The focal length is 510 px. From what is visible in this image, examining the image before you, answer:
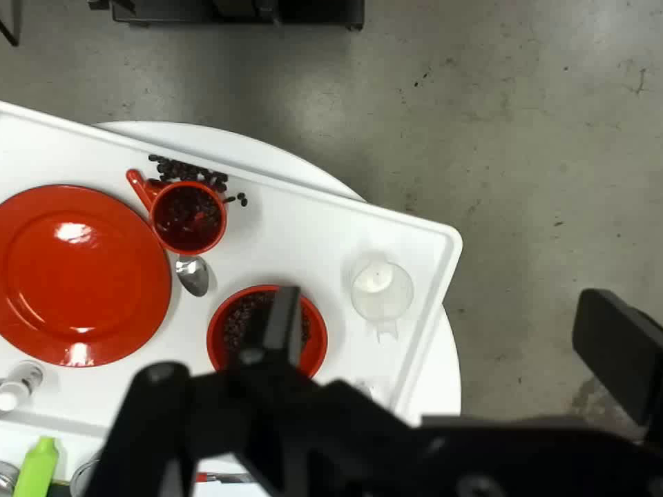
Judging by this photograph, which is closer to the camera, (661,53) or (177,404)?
(177,404)

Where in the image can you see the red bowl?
[315, 348]

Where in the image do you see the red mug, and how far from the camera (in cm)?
[201, 241], 62.8 cm

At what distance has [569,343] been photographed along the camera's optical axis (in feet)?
5.345

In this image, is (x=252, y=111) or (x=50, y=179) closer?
(x=50, y=179)

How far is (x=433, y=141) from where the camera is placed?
4.795 feet

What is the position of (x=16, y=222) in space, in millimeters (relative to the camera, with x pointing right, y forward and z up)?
(-405, 661, 33)

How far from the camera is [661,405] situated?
9.5 cm

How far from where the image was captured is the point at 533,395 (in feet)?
5.485

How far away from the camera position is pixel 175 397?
3.93 inches

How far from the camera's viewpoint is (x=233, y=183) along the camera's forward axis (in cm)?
67.7

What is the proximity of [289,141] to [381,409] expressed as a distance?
1408mm

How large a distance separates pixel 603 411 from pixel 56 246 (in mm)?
1732

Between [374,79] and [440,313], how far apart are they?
2.869 ft

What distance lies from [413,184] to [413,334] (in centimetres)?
81.4

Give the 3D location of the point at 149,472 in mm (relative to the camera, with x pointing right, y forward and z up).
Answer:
(-29, 82, -36)

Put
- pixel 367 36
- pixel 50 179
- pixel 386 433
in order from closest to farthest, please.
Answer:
1. pixel 386 433
2. pixel 50 179
3. pixel 367 36

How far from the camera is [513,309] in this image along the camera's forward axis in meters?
1.594

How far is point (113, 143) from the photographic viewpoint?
646 millimetres
